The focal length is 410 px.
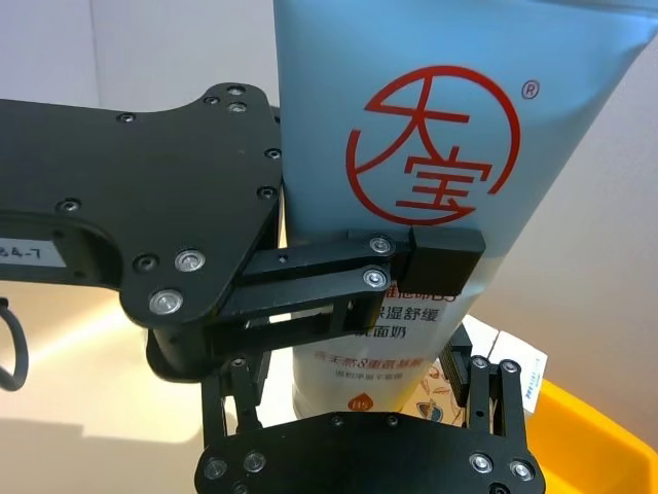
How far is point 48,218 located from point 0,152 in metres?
0.03

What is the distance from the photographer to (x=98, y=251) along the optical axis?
8.3cm

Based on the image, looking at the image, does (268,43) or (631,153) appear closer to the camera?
(631,153)

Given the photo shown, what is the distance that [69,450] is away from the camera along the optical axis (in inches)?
10.58

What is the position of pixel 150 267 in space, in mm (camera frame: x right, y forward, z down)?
(-34, 76, 4)

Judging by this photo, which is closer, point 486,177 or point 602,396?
point 486,177

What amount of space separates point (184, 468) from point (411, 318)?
9.24 inches

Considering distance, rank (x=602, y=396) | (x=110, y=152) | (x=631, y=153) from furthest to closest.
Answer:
(x=602, y=396)
(x=631, y=153)
(x=110, y=152)

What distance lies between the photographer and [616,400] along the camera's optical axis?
1.044ft

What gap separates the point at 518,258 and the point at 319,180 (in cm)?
27.3

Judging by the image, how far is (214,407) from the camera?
0.435ft

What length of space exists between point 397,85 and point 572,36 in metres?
0.03

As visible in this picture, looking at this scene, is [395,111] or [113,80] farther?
[113,80]

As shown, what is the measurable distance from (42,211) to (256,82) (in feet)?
1.22

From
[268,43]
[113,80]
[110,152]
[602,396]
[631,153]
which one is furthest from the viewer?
[113,80]

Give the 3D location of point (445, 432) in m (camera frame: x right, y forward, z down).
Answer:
(0.033, 0.116, 0.054)

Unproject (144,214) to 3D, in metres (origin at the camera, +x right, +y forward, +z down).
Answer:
(-0.039, 0.083, -0.007)

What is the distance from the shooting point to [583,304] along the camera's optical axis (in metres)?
0.31

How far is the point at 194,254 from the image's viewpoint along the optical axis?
78 mm

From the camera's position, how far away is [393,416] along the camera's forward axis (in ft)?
0.40

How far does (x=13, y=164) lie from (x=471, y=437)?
0.13 metres

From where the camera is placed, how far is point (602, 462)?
0.30 meters

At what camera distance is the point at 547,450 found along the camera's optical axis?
12.72 inches
